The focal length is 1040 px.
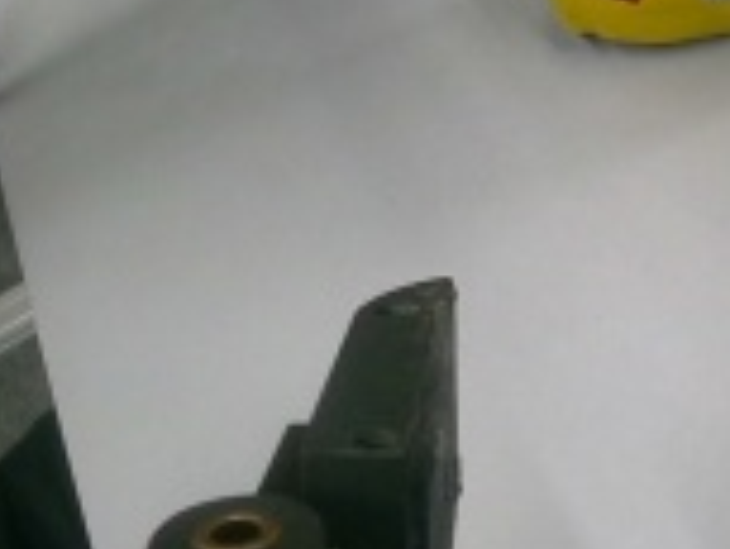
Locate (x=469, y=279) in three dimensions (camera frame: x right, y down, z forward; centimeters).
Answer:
(2.6, 0.1, 25.5)

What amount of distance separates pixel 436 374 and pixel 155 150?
262mm

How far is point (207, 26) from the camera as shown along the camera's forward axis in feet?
1.198

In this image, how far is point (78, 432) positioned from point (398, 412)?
8.45 inches

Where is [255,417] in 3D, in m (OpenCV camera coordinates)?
(-0.025, 0.035, 0.257)

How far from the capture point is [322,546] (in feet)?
0.228

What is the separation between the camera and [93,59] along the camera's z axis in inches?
14.99

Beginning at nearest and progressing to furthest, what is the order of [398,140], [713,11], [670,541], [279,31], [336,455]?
[336,455] → [670,541] → [713,11] → [398,140] → [279,31]

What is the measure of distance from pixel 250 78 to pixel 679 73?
13.7 cm

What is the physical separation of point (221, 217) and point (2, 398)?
1058 millimetres

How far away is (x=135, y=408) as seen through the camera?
0.904ft

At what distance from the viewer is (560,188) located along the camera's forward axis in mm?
260

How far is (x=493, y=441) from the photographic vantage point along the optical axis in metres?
0.225

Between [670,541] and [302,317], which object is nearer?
[670,541]

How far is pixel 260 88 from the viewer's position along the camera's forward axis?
334 millimetres

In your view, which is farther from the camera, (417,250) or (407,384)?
(417,250)

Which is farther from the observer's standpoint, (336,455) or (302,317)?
(302,317)

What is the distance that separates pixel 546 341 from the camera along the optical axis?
9.25 inches

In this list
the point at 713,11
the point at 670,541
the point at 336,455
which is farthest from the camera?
the point at 713,11

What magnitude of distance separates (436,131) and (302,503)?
22.4cm

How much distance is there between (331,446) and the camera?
0.076 meters

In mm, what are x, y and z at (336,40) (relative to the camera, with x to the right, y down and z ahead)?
(-8, -73, 333)
